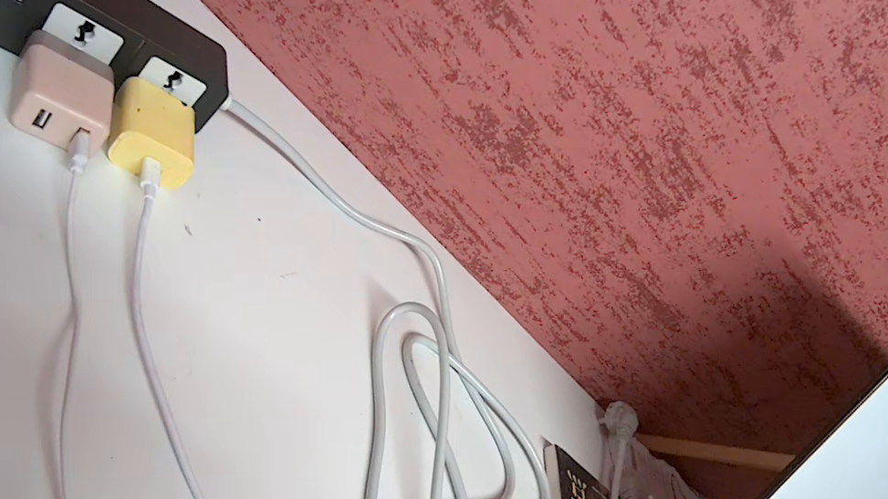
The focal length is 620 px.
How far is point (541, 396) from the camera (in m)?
0.606
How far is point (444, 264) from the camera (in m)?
0.577
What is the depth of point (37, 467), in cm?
24.1
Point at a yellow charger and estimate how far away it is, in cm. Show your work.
Pixel: (151, 120)
Endpoints: (136, 175), (169, 94)
Size in pixels = √((169 - 136)² + (175 - 94)²) = 87 px
Physical size ≈ 4.9 cm
Depth = focal length · physical size / size in pixels = 620 · 4.9 / 87 = 34.9 cm
